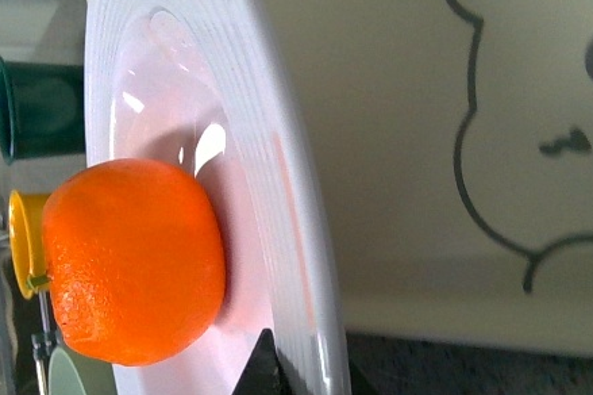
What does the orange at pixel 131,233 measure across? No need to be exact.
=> 0.05 m
